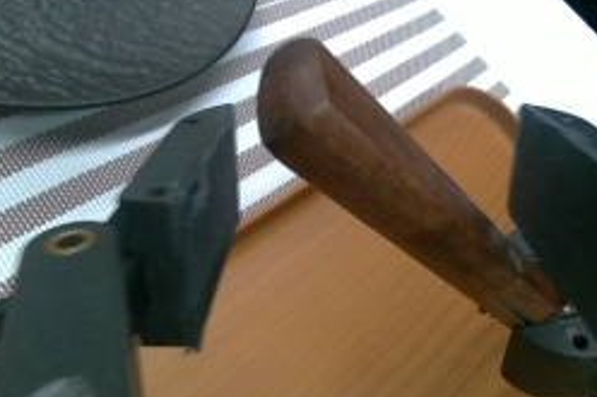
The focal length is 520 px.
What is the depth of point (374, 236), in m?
0.24
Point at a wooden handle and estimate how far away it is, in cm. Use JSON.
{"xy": [330, 131], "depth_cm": 6.4}
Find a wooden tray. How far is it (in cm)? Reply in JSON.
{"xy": [350, 342], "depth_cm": 20.9}
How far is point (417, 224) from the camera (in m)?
0.08
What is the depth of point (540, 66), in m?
0.39
